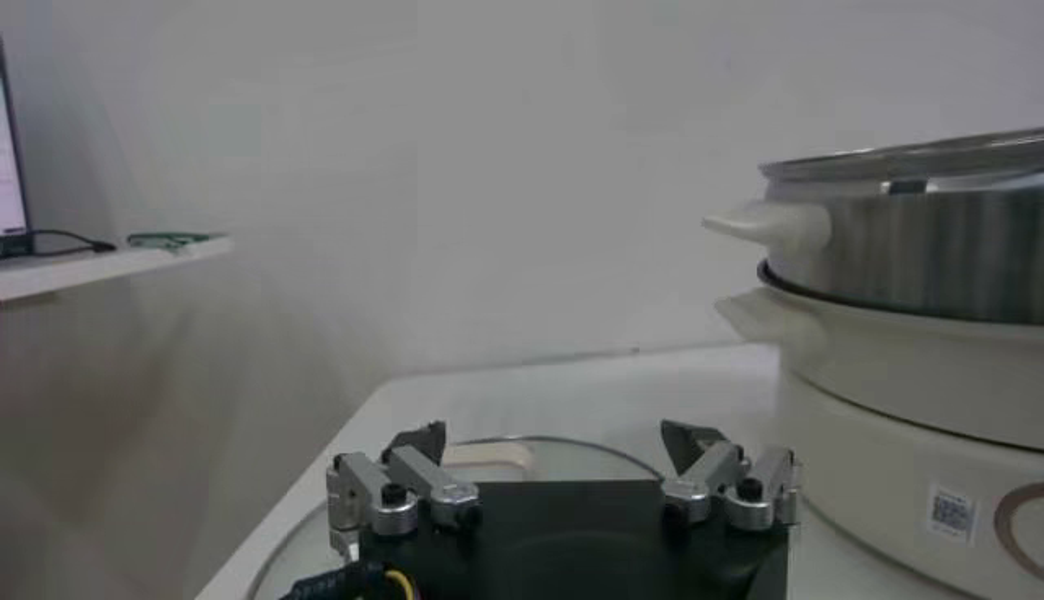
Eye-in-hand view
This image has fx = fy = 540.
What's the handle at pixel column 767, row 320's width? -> My estimate is 2.7 centimeters.
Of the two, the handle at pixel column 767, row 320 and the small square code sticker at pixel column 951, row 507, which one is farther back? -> It's the handle.
